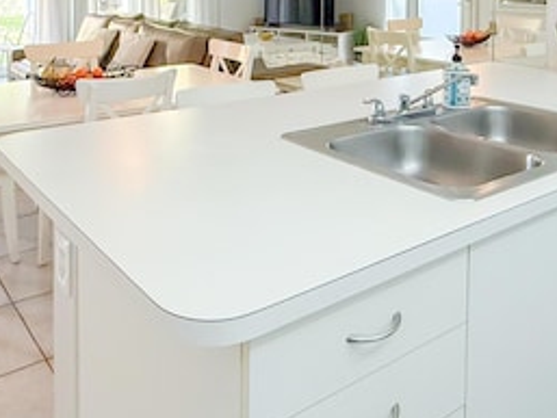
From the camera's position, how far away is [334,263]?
101cm

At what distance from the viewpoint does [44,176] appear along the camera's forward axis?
4.66ft

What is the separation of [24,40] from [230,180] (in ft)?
24.9

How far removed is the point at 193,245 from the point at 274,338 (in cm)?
23

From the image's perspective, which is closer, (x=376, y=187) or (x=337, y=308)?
(x=337, y=308)

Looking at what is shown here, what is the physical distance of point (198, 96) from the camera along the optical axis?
236 centimetres

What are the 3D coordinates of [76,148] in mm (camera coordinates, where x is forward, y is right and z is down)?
(1642, -470, -145)

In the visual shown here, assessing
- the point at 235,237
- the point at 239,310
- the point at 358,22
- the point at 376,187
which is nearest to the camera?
the point at 239,310

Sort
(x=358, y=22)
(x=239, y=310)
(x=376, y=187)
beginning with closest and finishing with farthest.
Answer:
(x=239, y=310) < (x=376, y=187) < (x=358, y=22)

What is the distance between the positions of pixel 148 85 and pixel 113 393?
1811mm

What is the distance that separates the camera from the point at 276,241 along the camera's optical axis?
1096 millimetres

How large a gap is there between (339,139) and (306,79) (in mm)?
1015

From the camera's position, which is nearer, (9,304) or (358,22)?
(9,304)

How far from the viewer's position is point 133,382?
1222 millimetres

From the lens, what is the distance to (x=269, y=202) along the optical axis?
1286mm

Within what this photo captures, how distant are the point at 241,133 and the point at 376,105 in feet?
1.40

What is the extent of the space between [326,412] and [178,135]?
979 mm

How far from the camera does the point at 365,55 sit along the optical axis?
352 cm

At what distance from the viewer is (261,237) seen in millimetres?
1115

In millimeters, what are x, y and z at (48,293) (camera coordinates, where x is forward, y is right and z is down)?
(2970, -952, 342)

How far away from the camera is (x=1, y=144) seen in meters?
1.69

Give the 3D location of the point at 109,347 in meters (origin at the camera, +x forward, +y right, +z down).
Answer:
(1.30, -0.30, 0.25)

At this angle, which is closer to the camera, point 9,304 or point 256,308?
point 256,308
